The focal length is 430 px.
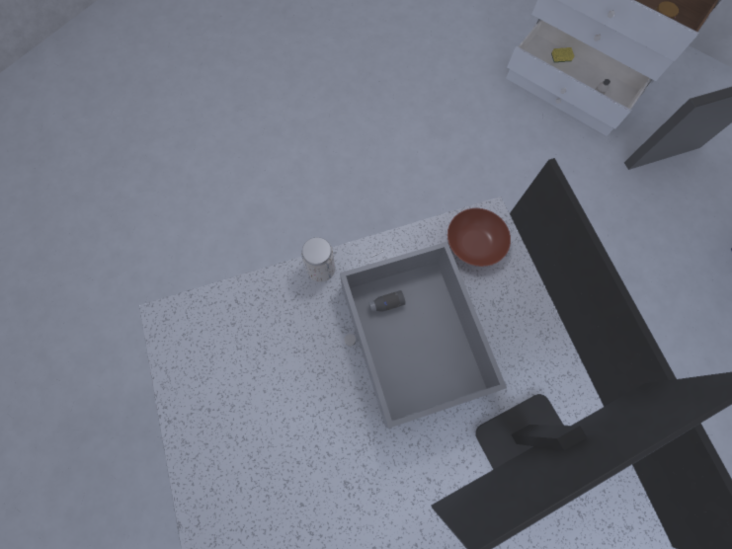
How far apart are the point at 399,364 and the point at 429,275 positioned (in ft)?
0.886

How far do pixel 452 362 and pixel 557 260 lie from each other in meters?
0.490

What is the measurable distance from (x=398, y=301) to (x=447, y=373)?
0.767 ft

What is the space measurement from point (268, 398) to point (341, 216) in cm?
120.5

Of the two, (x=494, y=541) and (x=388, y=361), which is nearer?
(x=494, y=541)

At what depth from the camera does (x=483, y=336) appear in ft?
3.514

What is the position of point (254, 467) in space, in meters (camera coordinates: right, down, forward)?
(-0.278, 0.482, 1.075)

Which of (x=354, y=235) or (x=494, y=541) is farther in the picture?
(x=354, y=235)

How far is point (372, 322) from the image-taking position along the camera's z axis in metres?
1.197

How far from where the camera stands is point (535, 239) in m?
1.422

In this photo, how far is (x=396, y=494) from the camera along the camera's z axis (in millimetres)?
1061

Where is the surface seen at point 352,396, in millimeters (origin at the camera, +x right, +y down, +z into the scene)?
(-36, 322, 1134)

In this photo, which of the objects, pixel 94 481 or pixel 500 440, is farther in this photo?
pixel 94 481

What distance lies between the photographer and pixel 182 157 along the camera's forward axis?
225.2 cm

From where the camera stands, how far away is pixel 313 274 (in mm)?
1169

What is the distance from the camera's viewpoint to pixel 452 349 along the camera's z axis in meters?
1.176

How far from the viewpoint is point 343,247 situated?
1.272 m
